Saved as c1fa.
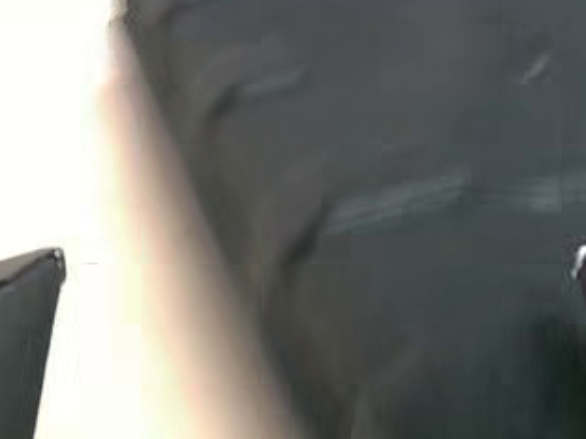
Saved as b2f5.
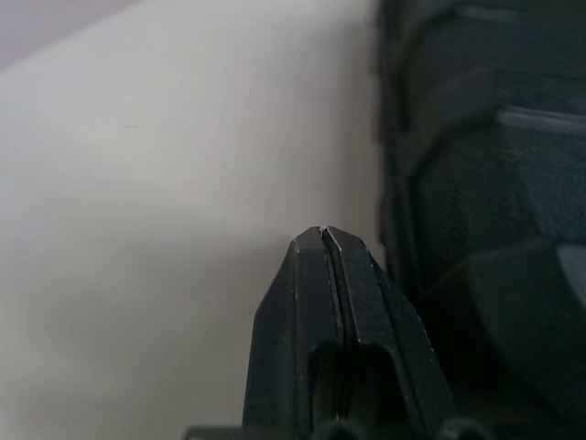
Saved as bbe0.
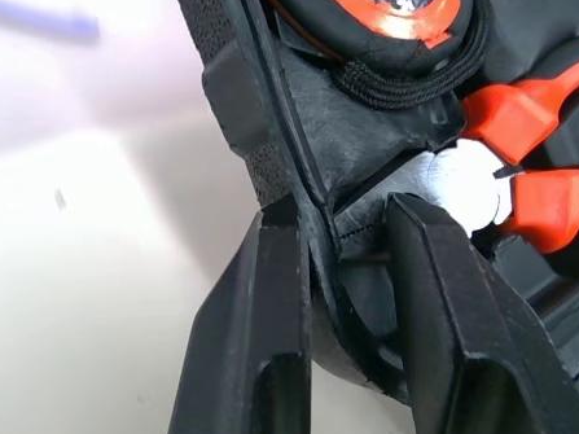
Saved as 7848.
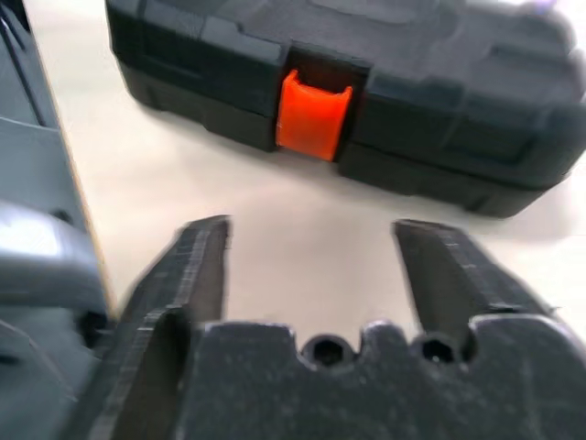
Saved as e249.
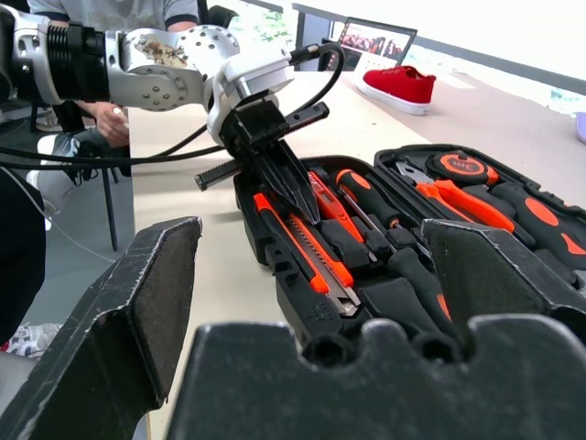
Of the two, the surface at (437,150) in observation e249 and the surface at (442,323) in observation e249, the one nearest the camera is the surface at (442,323) in observation e249.
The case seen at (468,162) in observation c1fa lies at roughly 133 mm from the camera.
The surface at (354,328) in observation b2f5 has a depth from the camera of 61 mm.
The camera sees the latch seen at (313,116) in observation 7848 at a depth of 153 mm.
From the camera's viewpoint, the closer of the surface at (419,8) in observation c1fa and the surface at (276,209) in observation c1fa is the surface at (276,209) in observation c1fa.
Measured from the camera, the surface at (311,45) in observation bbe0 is 100 mm away.
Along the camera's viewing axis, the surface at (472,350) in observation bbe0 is 62 mm out.
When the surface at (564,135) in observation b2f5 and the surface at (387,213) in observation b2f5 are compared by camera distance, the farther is the surface at (387,213) in observation b2f5.
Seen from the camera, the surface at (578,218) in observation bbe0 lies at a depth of 109 mm.
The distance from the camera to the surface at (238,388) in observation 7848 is 51 mm.
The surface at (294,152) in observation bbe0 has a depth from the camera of 92 mm.
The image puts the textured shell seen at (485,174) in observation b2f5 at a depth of 71 mm.
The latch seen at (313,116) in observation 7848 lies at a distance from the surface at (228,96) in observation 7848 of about 42 mm.
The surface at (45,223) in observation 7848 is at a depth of 379 mm.
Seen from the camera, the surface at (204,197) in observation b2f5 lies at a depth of 116 mm.
